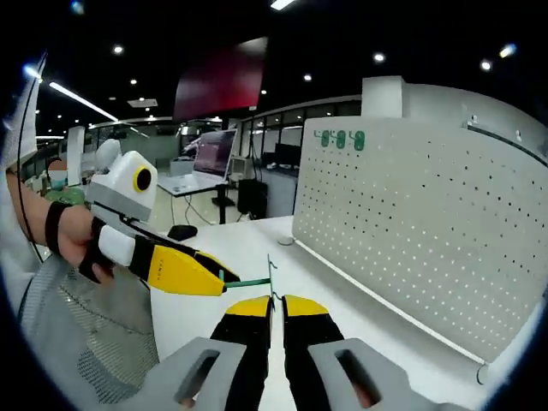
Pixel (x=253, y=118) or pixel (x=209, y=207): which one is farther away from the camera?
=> Pixel (x=253, y=118).
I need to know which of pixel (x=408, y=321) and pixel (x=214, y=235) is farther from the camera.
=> Pixel (x=214, y=235).
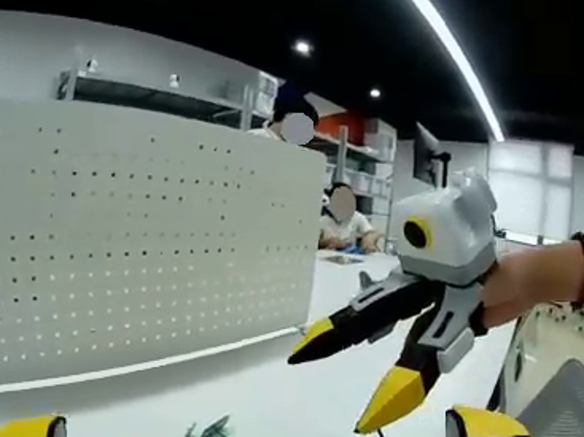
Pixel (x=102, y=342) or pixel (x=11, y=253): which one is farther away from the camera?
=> Pixel (x=102, y=342).
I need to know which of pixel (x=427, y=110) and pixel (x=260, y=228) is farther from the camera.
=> Pixel (x=427, y=110).
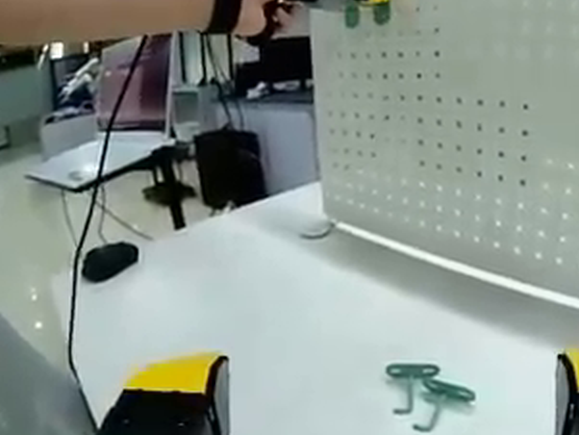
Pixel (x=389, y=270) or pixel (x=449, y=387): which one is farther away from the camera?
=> Pixel (x=389, y=270).
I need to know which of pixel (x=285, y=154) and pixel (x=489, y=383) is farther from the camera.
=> Pixel (x=285, y=154).
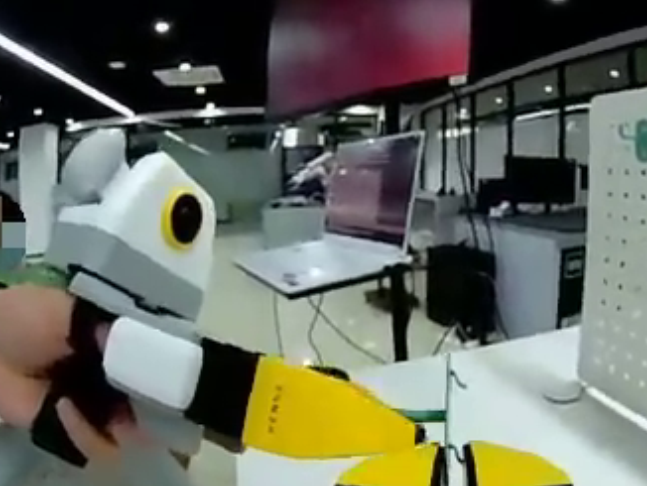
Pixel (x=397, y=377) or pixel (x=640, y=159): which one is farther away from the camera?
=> Pixel (x=397, y=377).
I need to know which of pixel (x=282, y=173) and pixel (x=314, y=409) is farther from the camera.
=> Pixel (x=282, y=173).
